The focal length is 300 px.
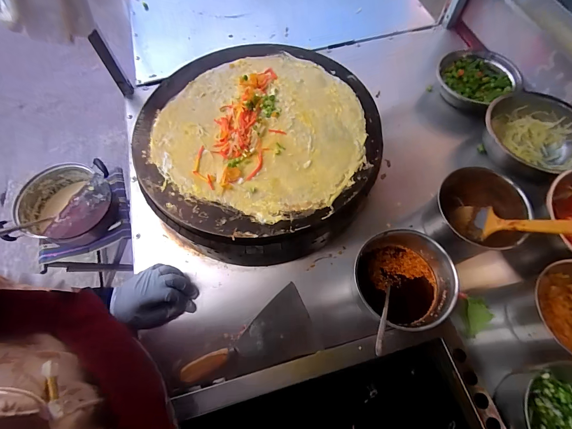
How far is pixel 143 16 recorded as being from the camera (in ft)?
3.16

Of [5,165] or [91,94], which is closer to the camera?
[5,165]

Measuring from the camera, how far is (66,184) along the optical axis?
1.05 meters

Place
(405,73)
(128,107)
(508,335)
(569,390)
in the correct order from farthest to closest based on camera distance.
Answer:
(405,73), (128,107), (508,335), (569,390)

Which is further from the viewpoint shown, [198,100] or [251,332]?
[198,100]

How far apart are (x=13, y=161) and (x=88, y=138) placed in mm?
448

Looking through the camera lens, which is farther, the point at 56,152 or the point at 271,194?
the point at 56,152

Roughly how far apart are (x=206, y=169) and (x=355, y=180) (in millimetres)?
248

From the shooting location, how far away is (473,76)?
67.8cm

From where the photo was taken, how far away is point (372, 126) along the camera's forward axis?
533 millimetres

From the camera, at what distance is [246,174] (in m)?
0.50

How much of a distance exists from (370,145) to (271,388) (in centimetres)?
41.6

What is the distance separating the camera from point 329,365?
1.457 ft

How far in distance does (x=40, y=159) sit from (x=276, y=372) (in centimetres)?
222.3

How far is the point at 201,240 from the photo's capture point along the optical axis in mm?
481

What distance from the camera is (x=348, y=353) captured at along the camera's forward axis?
1.477ft

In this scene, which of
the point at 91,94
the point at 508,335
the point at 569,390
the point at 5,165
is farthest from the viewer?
the point at 91,94

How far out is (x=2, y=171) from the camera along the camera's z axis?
176.0 cm

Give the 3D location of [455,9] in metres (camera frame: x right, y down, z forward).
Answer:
(0.445, -0.540, 0.786)

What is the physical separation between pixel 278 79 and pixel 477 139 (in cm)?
47.0

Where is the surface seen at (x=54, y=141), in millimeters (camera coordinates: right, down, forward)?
(-1531, -482, 1976)

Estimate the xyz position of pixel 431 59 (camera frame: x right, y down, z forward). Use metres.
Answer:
(0.432, -0.461, 0.887)

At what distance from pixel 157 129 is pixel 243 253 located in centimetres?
29.2
